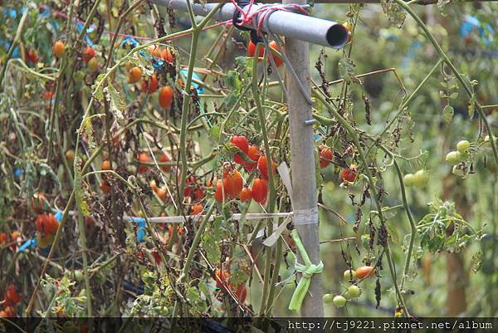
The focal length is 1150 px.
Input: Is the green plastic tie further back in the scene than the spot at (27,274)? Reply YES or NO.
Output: NO
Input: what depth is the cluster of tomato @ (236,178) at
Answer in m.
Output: ~1.84 m
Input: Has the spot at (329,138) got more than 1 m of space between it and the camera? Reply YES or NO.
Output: YES
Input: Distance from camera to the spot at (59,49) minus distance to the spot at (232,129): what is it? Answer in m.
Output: ~0.52 m
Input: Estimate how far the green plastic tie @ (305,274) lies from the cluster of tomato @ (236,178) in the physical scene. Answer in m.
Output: ~0.20 m
